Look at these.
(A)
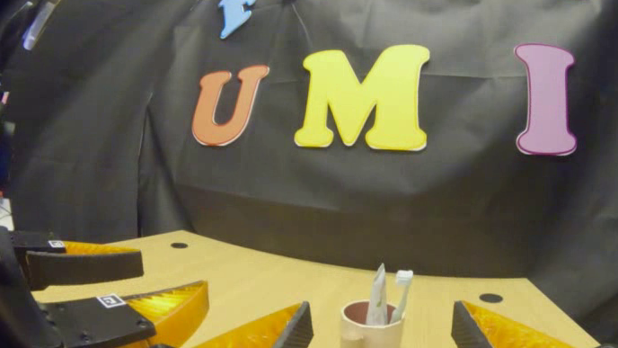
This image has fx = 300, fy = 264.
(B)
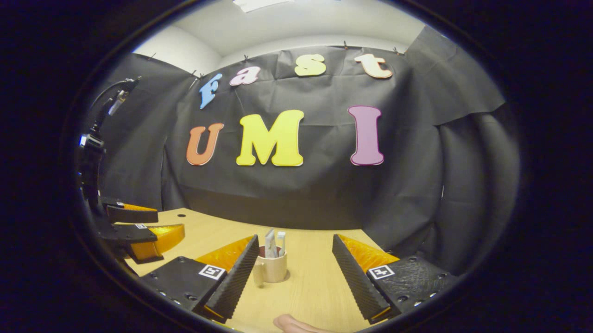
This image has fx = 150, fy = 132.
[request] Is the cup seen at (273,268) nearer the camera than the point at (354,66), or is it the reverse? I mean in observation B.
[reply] The cup seen at (273,268)
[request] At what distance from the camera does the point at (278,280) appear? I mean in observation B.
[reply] 27.8 cm
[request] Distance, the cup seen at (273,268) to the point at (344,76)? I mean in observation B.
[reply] 103.1 cm
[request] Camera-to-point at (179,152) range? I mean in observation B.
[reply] 85.6 cm
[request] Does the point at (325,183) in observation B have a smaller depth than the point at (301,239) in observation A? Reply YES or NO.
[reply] YES
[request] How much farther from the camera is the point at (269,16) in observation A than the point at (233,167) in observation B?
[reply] 19.8 cm
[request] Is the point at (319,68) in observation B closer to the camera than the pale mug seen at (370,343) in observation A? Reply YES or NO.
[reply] NO
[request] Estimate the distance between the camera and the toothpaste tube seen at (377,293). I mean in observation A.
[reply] 29.1 cm
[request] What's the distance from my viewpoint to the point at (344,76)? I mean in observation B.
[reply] 68.3 cm
